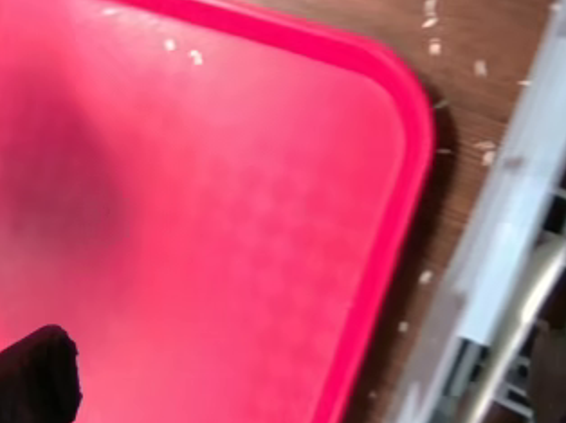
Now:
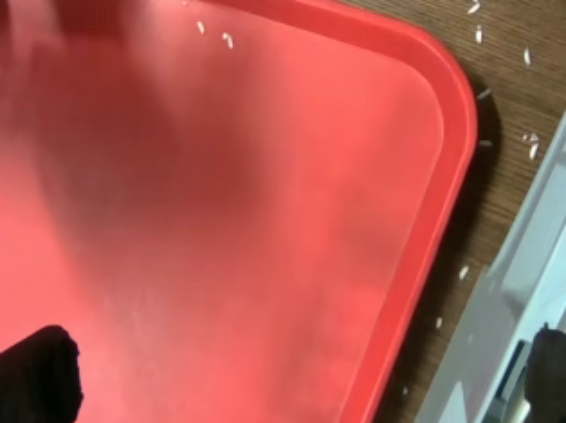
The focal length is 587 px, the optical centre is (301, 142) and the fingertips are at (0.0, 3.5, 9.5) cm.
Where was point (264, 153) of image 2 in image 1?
[232, 167]
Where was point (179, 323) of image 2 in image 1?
[150, 334]
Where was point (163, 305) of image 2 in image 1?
[136, 316]
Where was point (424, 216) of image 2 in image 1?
[386, 224]
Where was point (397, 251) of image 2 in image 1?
[361, 258]
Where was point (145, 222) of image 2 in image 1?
[117, 236]
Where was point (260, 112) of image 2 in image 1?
[228, 126]
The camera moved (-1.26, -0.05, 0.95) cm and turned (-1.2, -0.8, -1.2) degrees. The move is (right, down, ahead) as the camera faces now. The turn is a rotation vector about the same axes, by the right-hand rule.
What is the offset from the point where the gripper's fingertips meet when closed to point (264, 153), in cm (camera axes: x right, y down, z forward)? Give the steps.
Match in image 1: (232, 167)
Lens distortion: small
Without the rotation = (232, 167) rotated by (1.2, 0.8, 1.2) degrees = (240, 153)
Disparity in x = 240 - 264 = -24 px
Pixels from centre = 240 - 301 = -61 px
Depth = (focal length × move right - pixels from centre × move ahead) / disparity = (587 × (-1.26) - (-61) × 0.95) / (-24) = (-739.62 - (-57.95)) / (-24) = -681.67 / (-24) = 28.4 cm
Right of the camera = (x - centre x) × depth / focal length = (264 - 301) × 28.4 / 587 = -1.8 cm
Down from the camera = (y - centre y) × depth / focal length = (153 - 142) × 28.4 / 587 = 0.5 cm
From the fingertips = (right, down, depth) - fingertips = (-1.8, 0.5, 28.4) - (0.0, 3.5, 9.5) = (-1.8, -3.0, 18.9) cm
Is that point where the fingertips would close? no
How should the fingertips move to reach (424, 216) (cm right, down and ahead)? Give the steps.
Match in image 1: (386, 224)
Lens distortion: small
Without the rotation = (386, 224) rotated by (1.2, 0.8, 1.2) degrees = (393, 214)
Disparity in x = 393 - 424 = -31 px
Pixels from centre = 393 - 301 = 92 px
Depth = (focal length × move right - pixels from centre × move ahead) / disparity = (587 × (-1.26) - 92 × 0.95) / (-31) = (-739.62 - 87.4) / (-31) = -827.02 / (-31) = 26.7 cm
Right of the camera = (x - centre x) × depth / focal length = (424 - 301) × 26.7 / 587 = 5.6 cm
Down from the camera = (y - centre y) × depth / focal length = (216 - 142) × 26.7 / 587 = 3.4 cm
From the fingertips = (right, down, depth) - fingertips = (5.6, 3.4, 26.7) - (0.0, 3.5, 9.5) = (5.6, -0.1, 17.2) cm
Is that point where the fingertips would close? no
